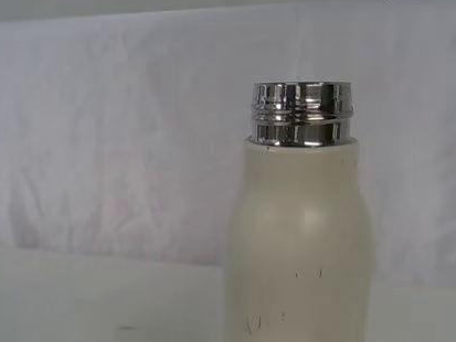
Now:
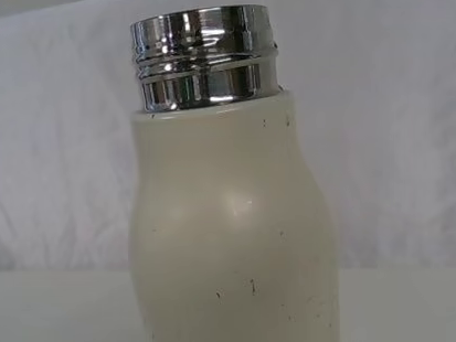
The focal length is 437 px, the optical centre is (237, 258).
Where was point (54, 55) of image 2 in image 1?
[106, 58]
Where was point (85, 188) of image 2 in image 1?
[117, 180]
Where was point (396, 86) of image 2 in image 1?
[411, 123]
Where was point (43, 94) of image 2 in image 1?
[90, 91]
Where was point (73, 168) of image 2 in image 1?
[108, 161]
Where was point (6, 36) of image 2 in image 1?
[63, 35]
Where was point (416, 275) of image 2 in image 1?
[411, 291]
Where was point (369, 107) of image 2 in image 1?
[385, 139]
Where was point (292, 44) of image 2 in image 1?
[323, 76]
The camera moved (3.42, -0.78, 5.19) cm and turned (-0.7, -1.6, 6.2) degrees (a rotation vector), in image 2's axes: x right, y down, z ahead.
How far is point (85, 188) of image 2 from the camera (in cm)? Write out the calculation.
Same point in image 1: (117, 180)
Lens distortion: small
Without the rotation = (117, 180) rotated by (0.7, 1.6, -6.2) degrees = (122, 188)
Parallax in x = 122 - 85 = 37 px
Pixels from centre = 122 - 237 = -115 px
Depth = (focal length * move right - pixels from centre * move ahead) / parallax = (437 * 3.42 - (-115) * 5.19) / 37 = (1494.54 - (-596.85)) / 37 = 2091.39 / 37 = 56.5 cm
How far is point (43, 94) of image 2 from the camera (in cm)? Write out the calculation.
Same point in image 1: (90, 91)
Lens distortion: small
Without the rotation = (90, 91) rotated by (0.7, 1.6, -6.2) degrees = (86, 103)
Parallax in x = 86 - 43 = 43 px
Pixels from centre = 86 - 237 = -151 px
Depth = (focal length * move right - pixels from centre * move ahead) / parallax = (437 * 3.42 - (-151) * 5.19) / 43 = (1494.54 - (-783.69)) / 43 = 2278.23 / 43 = 53.0 cm
